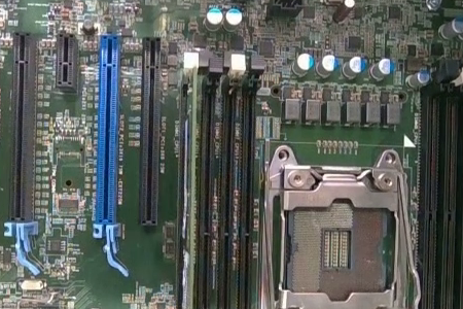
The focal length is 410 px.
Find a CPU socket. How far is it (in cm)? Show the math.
Position in the image: (336, 252)
Edge pixels: (260, 247), (412, 247)
Span in the image = 412 − 260 = 152 px
Physical span ≈ 7.9 cm
Distance from the camera = focal length × physical span / span in the image = 410 × 7.9 / 152 = 21.3 cm
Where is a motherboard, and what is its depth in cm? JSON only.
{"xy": [145, 163], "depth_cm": 20.1}
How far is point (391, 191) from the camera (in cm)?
20.6
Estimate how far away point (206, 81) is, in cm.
19.7
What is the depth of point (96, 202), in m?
0.20
